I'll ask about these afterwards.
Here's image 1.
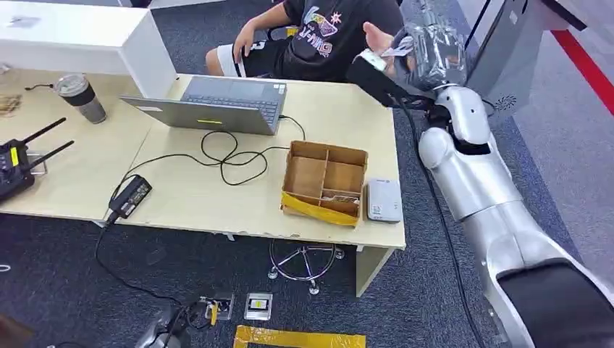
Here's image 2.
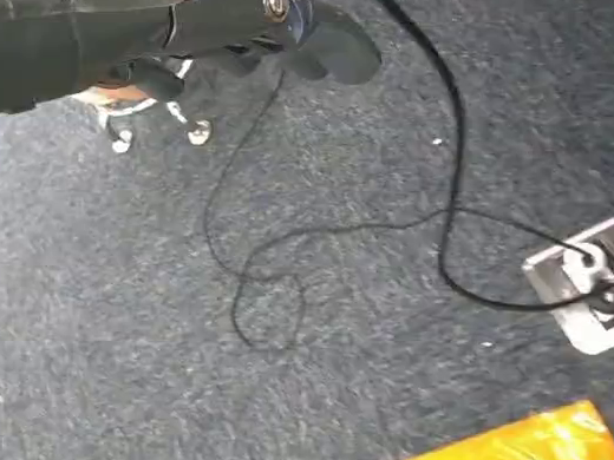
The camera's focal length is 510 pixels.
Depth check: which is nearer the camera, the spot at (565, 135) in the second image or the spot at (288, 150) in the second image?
the spot at (565, 135) in the second image

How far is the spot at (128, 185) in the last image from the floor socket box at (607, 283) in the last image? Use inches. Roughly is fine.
around 30 inches

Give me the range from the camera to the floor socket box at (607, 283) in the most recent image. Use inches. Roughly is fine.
around 22 inches

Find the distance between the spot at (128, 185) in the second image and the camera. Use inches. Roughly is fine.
around 37 inches

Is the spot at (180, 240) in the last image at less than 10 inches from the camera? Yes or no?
no

